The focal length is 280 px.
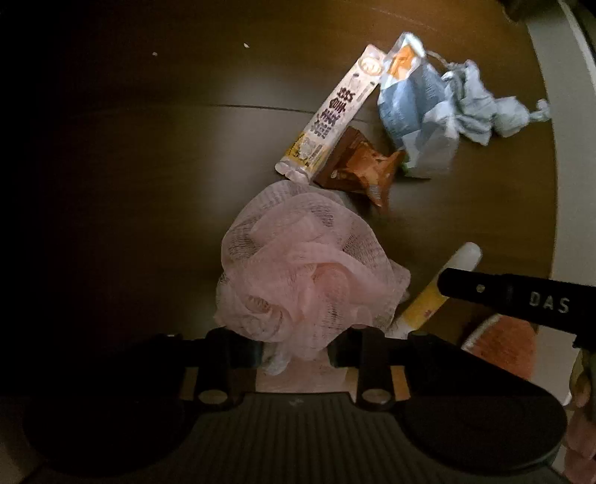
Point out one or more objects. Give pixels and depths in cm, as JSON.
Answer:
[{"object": "brown packet", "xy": [357, 164], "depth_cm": 20.1}]

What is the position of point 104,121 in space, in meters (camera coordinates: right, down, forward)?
(-0.170, -0.111, 0.186)

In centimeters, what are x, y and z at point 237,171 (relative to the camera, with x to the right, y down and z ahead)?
(-4.6, -5.8, 20.8)

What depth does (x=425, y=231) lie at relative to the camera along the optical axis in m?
0.23

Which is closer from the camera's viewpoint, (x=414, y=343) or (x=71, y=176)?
(x=414, y=343)

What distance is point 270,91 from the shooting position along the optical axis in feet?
0.67

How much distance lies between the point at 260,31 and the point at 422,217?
8.83 inches

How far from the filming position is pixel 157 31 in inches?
7.14

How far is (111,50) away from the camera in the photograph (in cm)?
17.6

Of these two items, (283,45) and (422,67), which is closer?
(422,67)

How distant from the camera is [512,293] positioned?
0.10 m

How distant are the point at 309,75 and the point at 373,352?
219mm

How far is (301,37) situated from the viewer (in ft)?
0.66

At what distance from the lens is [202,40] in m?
0.19

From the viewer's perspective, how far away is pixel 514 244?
253 millimetres

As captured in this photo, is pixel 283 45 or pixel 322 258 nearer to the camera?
pixel 322 258

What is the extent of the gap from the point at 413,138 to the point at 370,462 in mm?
212

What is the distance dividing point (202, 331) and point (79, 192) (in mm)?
167
